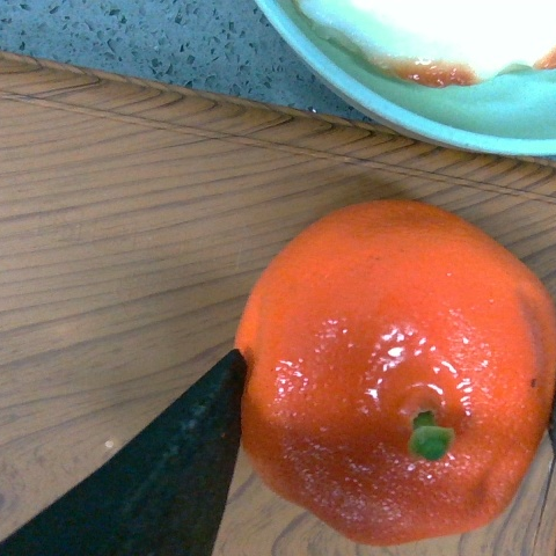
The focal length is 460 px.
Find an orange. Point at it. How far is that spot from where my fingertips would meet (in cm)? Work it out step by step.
Where the fingertips would meet: at (391, 368), depth ≈ 10.2 cm
Orange: at (397, 341), depth ≈ 8.0 cm
Forward = object depth - fingertip depth = 8.0 - 10.2 = -2.2 cm
Right of the fingertips ≈ -0.1 cm
Down from the fingertips ≈ -0.9 cm
Distance = √(forward² + right² + down²) = √((-2.2)² + (-0.1)² + (-0.9)²) = 2.4 cm
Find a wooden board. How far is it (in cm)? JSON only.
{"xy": [138, 202], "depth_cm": 13.0}
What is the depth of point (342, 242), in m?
0.090
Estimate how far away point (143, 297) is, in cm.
13.1
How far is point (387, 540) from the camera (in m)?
0.088
